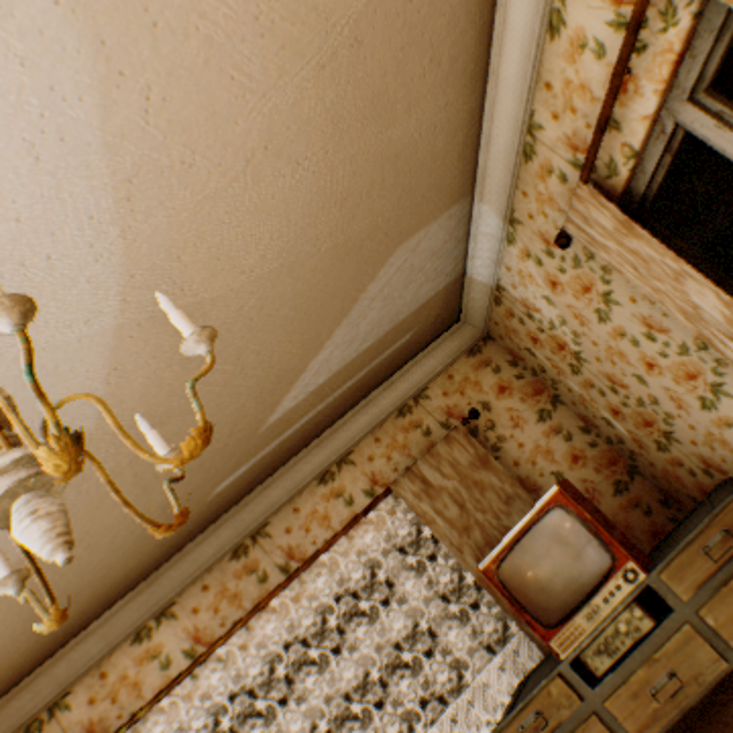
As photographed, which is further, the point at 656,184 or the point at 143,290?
the point at 656,184

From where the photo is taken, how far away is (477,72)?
3146 millimetres

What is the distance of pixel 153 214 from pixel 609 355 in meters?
2.98

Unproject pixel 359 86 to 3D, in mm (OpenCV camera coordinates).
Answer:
(-17, -1164, 2677)

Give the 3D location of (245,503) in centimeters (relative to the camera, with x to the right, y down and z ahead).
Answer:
(-86, 101, 499)

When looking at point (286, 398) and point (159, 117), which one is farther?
point (286, 398)

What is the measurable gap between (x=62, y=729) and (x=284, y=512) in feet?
6.27

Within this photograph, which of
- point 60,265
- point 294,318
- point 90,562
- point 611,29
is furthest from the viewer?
point 90,562

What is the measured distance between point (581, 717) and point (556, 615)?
0.51 m

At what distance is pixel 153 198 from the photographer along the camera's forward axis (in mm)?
2413

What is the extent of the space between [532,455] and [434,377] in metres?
1.01

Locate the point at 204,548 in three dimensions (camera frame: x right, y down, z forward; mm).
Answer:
(-1135, 1307, 4927)

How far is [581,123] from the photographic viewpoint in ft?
10.0

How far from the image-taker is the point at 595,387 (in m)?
4.62

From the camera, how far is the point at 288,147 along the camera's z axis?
8.75 feet

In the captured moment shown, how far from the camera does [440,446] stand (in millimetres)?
5047

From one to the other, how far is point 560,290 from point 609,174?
114 centimetres

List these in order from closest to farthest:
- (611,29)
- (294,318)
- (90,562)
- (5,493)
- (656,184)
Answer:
(5,493) → (611,29) → (656,184) → (294,318) → (90,562)

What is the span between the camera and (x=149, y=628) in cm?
480

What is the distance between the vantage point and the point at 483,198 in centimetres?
401

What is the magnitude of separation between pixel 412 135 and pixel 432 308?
1.93 meters

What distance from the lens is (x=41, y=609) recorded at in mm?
1485
